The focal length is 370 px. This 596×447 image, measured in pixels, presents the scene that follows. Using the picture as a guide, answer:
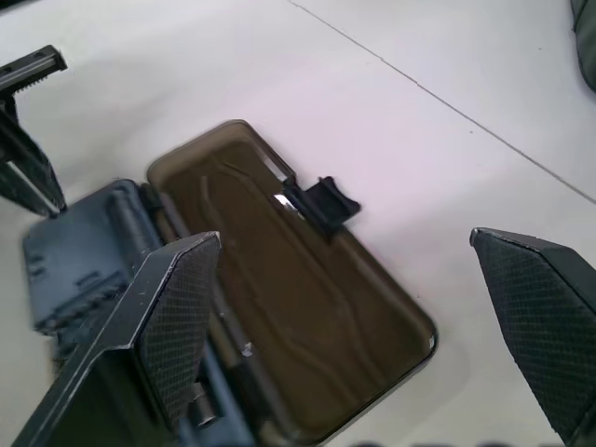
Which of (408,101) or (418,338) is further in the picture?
(408,101)

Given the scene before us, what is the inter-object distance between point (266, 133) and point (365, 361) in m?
0.184

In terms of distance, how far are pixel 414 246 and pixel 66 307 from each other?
19.7 cm

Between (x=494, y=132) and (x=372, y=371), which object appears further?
(x=494, y=132)

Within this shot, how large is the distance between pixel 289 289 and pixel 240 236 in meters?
0.048

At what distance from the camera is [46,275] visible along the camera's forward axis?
221 millimetres

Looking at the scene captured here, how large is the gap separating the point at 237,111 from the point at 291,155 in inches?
2.91

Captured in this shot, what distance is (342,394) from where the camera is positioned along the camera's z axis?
0.532 feet

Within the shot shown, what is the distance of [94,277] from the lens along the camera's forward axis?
0.703 feet

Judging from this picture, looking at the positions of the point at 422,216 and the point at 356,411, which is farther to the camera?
the point at 422,216

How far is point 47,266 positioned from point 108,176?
8.8cm

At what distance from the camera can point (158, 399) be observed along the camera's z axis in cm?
6.4

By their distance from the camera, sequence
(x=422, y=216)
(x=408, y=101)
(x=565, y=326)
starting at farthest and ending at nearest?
(x=408, y=101), (x=422, y=216), (x=565, y=326)

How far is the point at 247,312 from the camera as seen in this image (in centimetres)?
18.9

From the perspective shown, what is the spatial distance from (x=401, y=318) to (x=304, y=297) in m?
0.049

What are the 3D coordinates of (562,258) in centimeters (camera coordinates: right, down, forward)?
(5.5, 0.7, 7.4)

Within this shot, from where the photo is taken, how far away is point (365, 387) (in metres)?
0.162

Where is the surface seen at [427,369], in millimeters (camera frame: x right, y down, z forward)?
(60, 65, 162)

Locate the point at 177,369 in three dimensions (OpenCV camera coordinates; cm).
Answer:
(-2.2, 2.8, 7.1)

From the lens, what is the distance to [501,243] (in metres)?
0.088

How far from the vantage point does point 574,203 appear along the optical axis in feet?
0.665

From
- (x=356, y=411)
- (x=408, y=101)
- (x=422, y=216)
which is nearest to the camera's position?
(x=356, y=411)

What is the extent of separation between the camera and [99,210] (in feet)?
0.793
